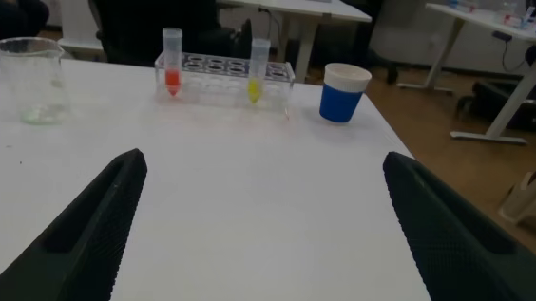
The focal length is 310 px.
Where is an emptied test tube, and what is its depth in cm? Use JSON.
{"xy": [259, 51], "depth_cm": 52.0}
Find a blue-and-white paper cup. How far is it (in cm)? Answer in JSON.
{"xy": [346, 77], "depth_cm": 49.8}
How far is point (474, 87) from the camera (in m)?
2.49
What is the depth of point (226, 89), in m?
0.59
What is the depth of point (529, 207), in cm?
142.0
